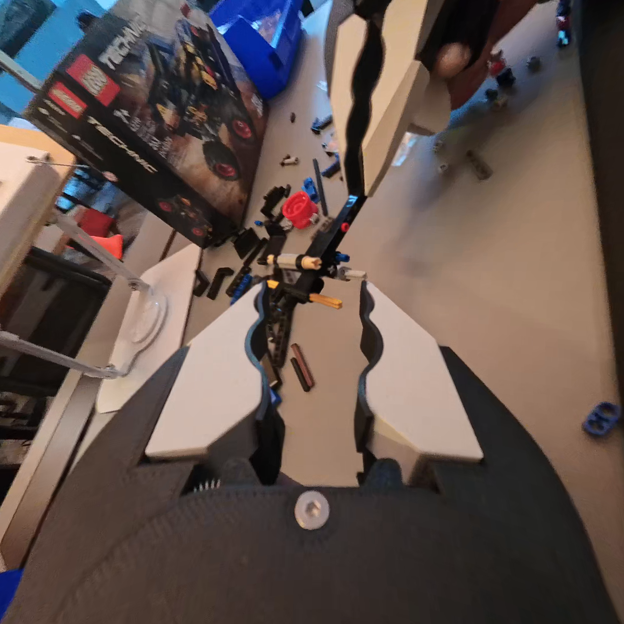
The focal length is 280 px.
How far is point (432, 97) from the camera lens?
0.166 m

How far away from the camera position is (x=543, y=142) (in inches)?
7.33

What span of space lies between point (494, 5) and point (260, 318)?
19.1cm

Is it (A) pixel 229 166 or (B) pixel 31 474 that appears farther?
(B) pixel 31 474

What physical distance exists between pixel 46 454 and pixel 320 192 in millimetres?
531

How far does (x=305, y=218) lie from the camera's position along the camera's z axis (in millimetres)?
282

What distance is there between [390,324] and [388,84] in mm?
133

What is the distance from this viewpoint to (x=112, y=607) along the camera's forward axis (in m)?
0.039

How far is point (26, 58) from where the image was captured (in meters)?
4.616

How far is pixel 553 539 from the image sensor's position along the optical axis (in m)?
0.048

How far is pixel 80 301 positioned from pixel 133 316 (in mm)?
1035

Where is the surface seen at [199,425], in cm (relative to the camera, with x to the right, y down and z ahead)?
(-2.7, 2.7, 6.8)

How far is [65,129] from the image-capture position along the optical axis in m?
0.252

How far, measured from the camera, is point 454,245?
19.3cm

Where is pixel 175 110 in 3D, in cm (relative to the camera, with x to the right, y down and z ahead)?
(-14.3, -21.2, 29.9)

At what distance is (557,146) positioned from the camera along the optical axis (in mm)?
180

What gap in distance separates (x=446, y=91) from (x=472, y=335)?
0.148 meters

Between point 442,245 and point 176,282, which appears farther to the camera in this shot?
point 176,282

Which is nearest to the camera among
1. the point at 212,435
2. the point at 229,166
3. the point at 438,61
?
the point at 212,435

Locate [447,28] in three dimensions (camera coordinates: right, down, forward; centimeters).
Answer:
(6.9, -14.3, 14.3)

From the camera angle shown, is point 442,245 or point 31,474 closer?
point 442,245

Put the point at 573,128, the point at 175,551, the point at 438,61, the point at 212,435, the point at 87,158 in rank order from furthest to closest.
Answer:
the point at 87,158 > the point at 573,128 > the point at 438,61 > the point at 212,435 > the point at 175,551

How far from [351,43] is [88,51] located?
225mm
